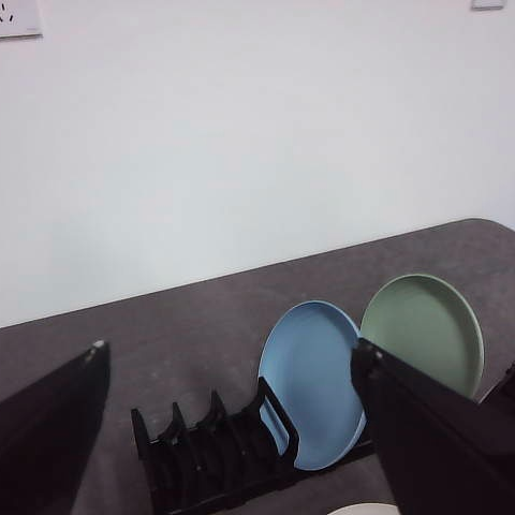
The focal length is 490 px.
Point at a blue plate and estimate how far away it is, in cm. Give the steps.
Pixel: (311, 342)
Edge pixels: (305, 303), (316, 469)
Span in pixels = √((316 − 305)² + (469 − 303)²) = 166 px
True span ≈ 19.8 cm
Depth = focal length × true span ÷ span in pixels = 490 × 19.8 ÷ 166 = 58.4 cm
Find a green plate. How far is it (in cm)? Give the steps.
Pixel: (418, 317)
Edge pixels: (377, 293), (483, 355)
Span in pixels = √((483 − 377)² + (355 − 293)²) = 123 px
True span ≈ 16.6 cm
Depth = focal length × true span ÷ span in pixels = 490 × 16.6 ÷ 123 = 66.1 cm
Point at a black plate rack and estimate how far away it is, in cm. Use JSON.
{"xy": [206, 467], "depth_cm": 59.5}
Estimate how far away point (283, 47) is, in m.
0.83
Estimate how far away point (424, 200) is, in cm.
111.0
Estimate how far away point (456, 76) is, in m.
0.98
